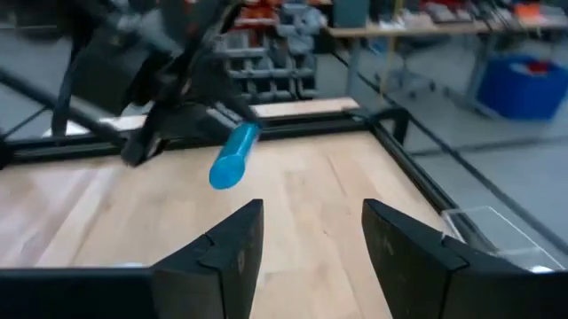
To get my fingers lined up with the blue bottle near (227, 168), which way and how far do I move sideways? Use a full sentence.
The TCP must translate sideways to align with the blue bottle near (227, 168), by 55 millimeters to the left.
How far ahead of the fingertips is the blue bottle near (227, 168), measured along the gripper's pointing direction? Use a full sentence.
Ignoring sideways offset, the blue bottle near (227, 168) is ahead of the fingertips along the gripper's pointing direction by 109 millimeters.
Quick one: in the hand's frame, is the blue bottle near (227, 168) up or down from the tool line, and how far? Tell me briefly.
Shift 27 millimeters down.
